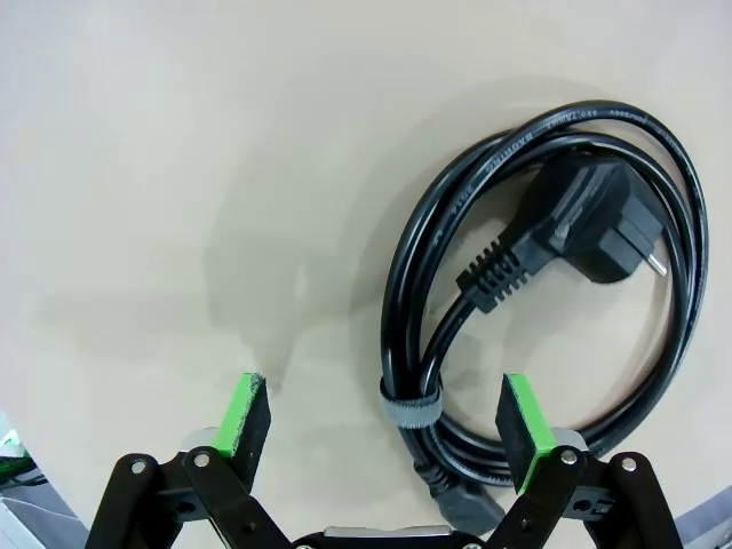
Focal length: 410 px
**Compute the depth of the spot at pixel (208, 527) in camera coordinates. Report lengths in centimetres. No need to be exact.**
19

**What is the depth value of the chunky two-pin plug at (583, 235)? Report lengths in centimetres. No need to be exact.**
11

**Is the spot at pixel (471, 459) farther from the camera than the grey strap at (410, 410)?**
Yes.

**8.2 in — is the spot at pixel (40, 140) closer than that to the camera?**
Yes.

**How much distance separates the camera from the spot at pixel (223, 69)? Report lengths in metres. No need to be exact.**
0.11

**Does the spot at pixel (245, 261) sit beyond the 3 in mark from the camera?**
Yes.

